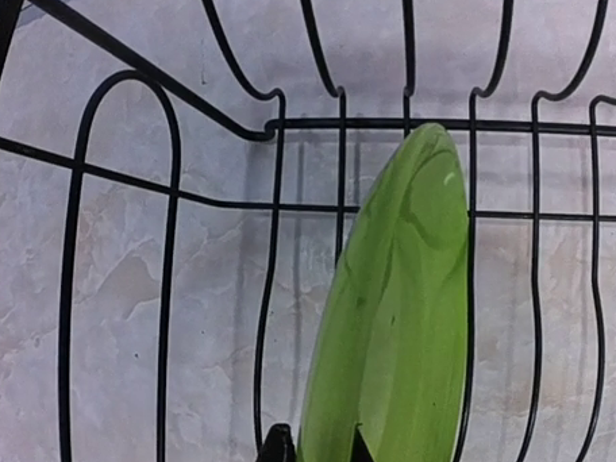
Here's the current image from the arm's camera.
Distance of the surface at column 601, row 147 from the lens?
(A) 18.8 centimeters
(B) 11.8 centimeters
(A)
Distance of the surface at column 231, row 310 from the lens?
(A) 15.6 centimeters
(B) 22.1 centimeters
(B)
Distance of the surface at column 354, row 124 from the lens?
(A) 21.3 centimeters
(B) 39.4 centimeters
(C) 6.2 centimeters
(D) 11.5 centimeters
(A)
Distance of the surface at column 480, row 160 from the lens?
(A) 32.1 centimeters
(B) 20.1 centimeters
(B)
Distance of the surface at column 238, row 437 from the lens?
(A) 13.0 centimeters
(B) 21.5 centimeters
(B)
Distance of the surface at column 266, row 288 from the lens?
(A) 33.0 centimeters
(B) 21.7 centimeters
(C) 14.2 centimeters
(B)
